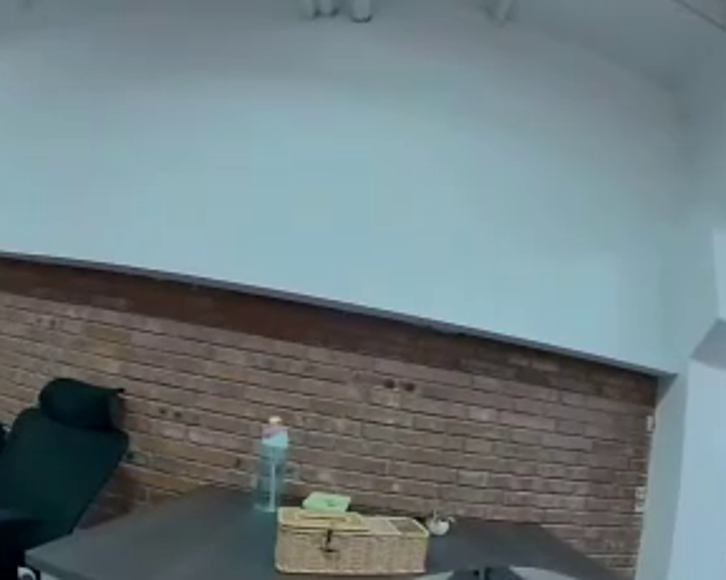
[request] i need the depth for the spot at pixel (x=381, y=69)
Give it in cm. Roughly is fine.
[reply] It's about 166 cm away.
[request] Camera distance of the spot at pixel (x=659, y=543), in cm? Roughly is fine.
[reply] It's 95 cm away.
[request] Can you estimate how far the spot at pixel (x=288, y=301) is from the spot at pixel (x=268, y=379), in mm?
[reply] That's roughly 291 mm.
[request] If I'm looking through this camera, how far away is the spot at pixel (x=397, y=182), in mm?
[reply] Approximately 1456 mm.
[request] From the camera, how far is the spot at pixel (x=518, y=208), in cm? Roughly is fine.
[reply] The spot at pixel (x=518, y=208) sits about 142 cm away.
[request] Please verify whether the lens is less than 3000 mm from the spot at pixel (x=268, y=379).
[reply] Yes
